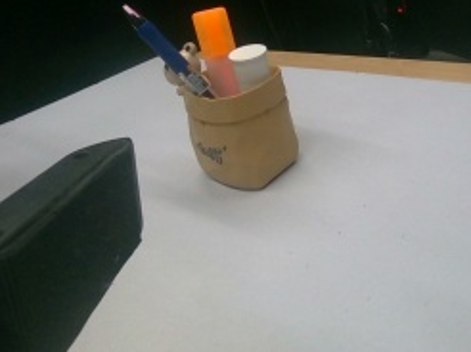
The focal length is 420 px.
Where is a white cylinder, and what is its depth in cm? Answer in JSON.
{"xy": [247, 66], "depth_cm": 28.0}
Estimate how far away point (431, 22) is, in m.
2.016
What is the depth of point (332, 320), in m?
0.199
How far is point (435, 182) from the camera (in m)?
0.278
